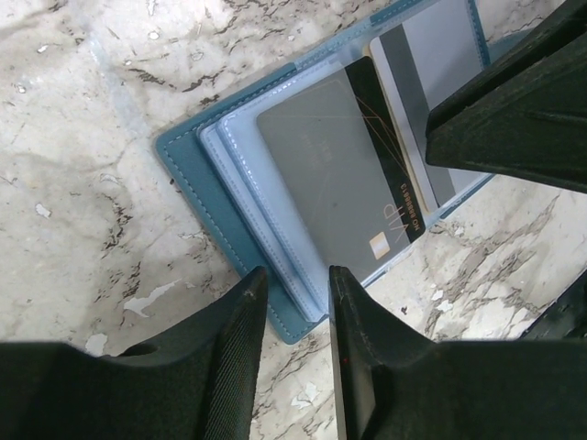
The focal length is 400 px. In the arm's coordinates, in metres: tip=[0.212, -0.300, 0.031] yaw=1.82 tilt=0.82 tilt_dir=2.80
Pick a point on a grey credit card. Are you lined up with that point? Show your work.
Grey credit card: at (328, 130)
Going straight down, the gripper lands at: (285, 266)
Offset right in the picture: about 0.019 m
Offset up in the picture: about 0.053 m
Picture right, in the arm's axes = (cos(yaw), sin(yaw)) = (cos(1.82), sin(1.82)) = (-0.247, 0.969)
Picture up, in the arm's axes = (-sin(yaw), cos(yaw)) = (-0.969, -0.247)
Move = offset right * picture right + offset up * picture up = 0.019 * (-0.247, 0.969) + 0.053 * (-0.969, -0.247) = (-0.056, 0.005) m
Goal = tip + move = (0.212, -0.300) + (-0.056, 0.005) = (0.156, -0.295) m
Length of the move = sqrt((-0.056)^2 + 0.005^2) = 0.056 m
Lined up (within 0.02 m)? 0.056 >= 0.02, so no
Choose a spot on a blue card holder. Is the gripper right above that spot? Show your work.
Blue card holder: at (185, 158)
Going straight down, the gripper lands at: (285, 266)
Offset right in the picture: about -0.033 m
Offset up in the picture: about 0.044 m
Picture right, in the arm's axes = (cos(yaw), sin(yaw)) = (cos(1.82), sin(1.82)) = (-0.247, 0.969)
Picture up, in the arm's axes = (-sin(yaw), cos(yaw)) = (-0.969, -0.247)
Move = offset right * picture right + offset up * picture up = -0.033 * (-0.247, 0.969) + 0.044 * (-0.969, -0.247) = (-0.034, -0.043) m
Goal = tip + move = (0.212, -0.300) + (-0.034, -0.043) = (0.178, -0.343) m
Length of the move = sqrt((-0.034)^2 + (-0.043)^2) = 0.055 m
Lined up (within 0.02 m)? 0.055 >= 0.02, so no
